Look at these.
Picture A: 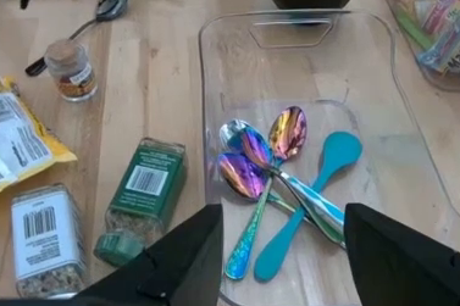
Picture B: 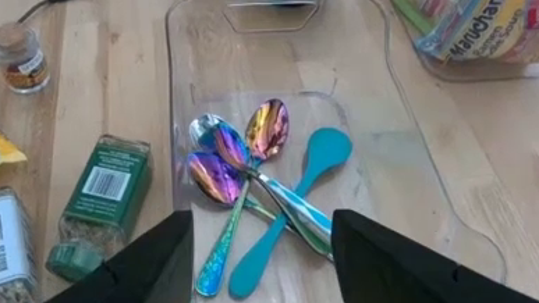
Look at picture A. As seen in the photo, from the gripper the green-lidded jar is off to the left.
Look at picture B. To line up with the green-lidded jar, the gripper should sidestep left.
